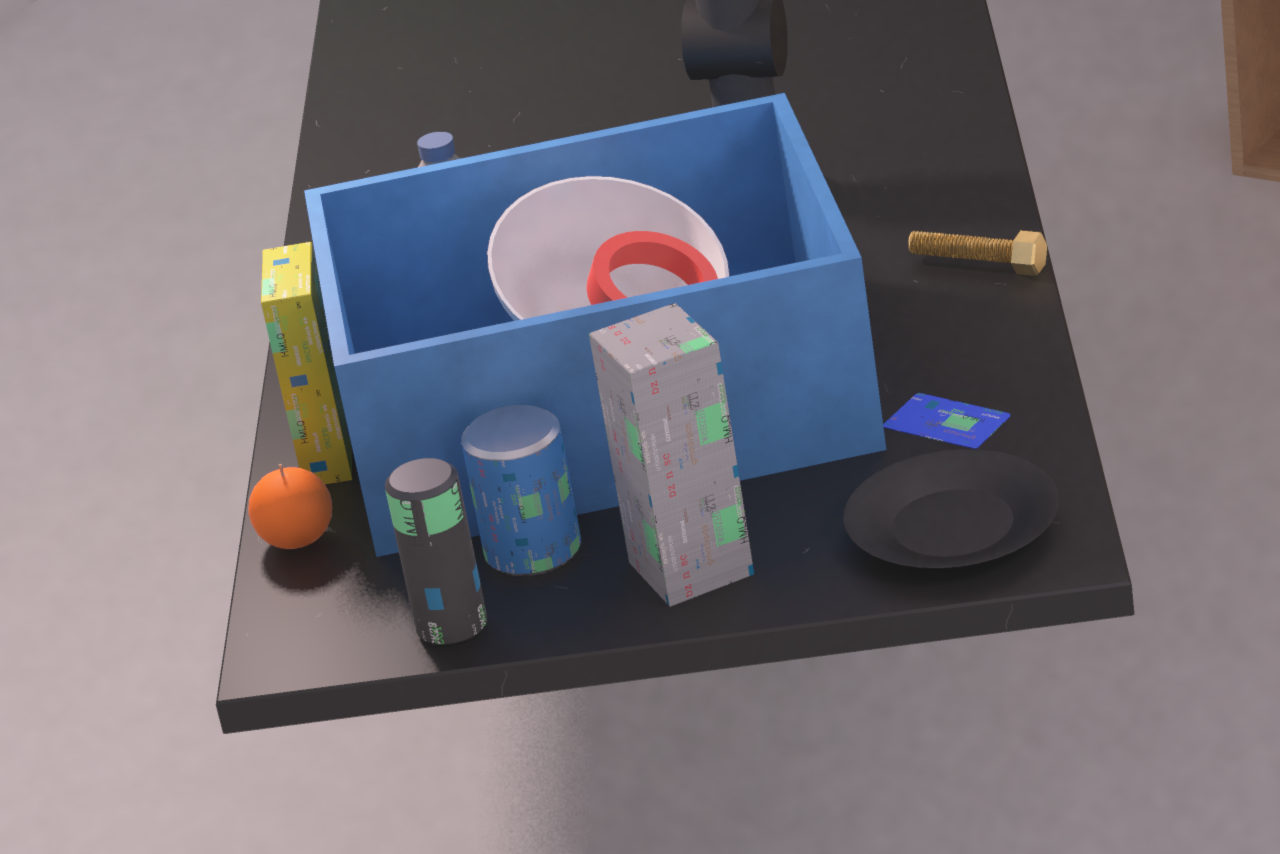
**Find the distance between point (x=492, y=191) and the camera. A rough figure will do. Reply in plain English.**
Point (x=492, y=191) sits about 287 cm away.

**What's the depth to the can located at (x=436, y=551)? A rough figure will do. Reply in plain English.**
252 cm or so.

**Out of point (x=1168, y=257) and the bolt located at (x=988, y=249), which one is the farther away? Reply in plain English.**
Point (x=1168, y=257) is the more distant one.

**Quick sanity check: point (x=506, y=336) more than 100 cm out from the camera?**
Yes

**Is it more than 110 cm from the camera to the box located at (x=305, y=361)?**
Yes

**Would you say point (x=18, y=778) is behind point (x=764, y=150), depth-wise, from the camera's view?**
Yes

**I need to know which of point (x=118, y=226) and the card located at (x=946, y=420) is farther from the camera. Reply in plain English.**
I think point (x=118, y=226).

**What's the camera depth reading for point (x=827, y=738)? A rough figure will do. Reply in plain English.**
Its depth is about 355 cm.

